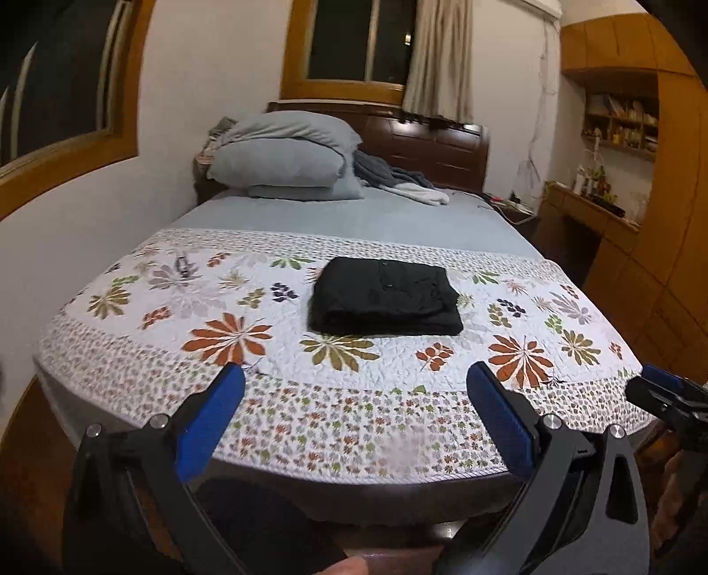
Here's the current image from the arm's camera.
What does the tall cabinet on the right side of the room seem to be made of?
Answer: It seems to be made of wood.
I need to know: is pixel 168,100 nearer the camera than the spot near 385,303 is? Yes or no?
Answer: No.
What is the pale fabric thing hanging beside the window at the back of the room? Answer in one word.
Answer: Curtain
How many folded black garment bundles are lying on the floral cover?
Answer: There is one folded black bundle on the floral cover.
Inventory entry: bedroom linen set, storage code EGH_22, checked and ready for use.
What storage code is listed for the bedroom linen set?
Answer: The storage code listed for the bedroom linen set is EGH_22.
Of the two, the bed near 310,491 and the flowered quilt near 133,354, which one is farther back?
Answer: The flowered quilt.
